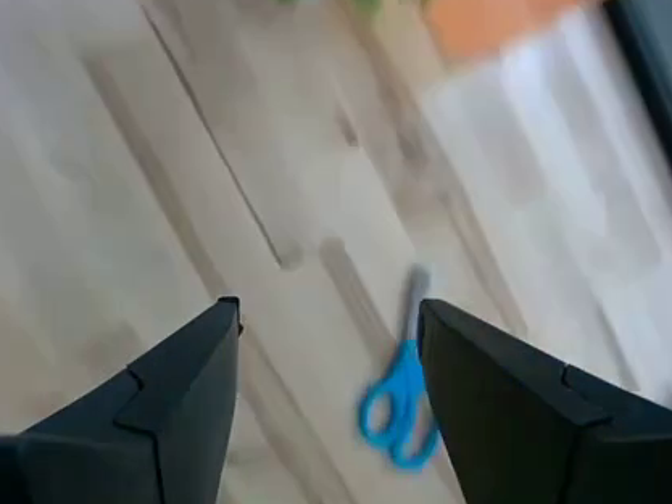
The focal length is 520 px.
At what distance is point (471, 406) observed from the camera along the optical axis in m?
0.09

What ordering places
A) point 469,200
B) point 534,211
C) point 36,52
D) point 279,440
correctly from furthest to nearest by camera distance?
point 534,211, point 469,200, point 279,440, point 36,52

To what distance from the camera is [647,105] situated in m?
0.47

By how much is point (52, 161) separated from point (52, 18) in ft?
0.25

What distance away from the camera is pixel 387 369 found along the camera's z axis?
33.3 centimetres

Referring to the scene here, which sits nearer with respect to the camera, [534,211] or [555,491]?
[555,491]

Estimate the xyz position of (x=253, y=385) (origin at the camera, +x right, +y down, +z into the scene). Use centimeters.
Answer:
(-4.6, 7.4, 29.2)

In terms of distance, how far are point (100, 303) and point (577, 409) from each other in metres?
0.24

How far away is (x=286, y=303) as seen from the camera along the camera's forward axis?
0.30m

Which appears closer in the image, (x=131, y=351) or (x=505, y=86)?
(x=131, y=351)

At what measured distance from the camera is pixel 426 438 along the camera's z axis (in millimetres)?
341

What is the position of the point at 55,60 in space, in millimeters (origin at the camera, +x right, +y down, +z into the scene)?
(-144, -99, 256)

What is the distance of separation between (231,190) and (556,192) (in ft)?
0.84

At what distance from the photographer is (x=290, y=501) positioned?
297 mm

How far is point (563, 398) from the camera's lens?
68mm

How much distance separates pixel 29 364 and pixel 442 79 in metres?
0.31

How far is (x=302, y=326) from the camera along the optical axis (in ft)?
1.01

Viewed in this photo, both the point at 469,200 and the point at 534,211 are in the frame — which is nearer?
the point at 469,200

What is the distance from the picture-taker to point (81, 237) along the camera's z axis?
25.6cm

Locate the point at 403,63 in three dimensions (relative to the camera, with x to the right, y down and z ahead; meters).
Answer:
(0.045, -0.128, 0.358)

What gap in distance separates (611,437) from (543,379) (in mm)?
16

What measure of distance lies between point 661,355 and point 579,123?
20.1cm

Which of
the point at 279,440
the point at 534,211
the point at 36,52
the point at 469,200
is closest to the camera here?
the point at 36,52
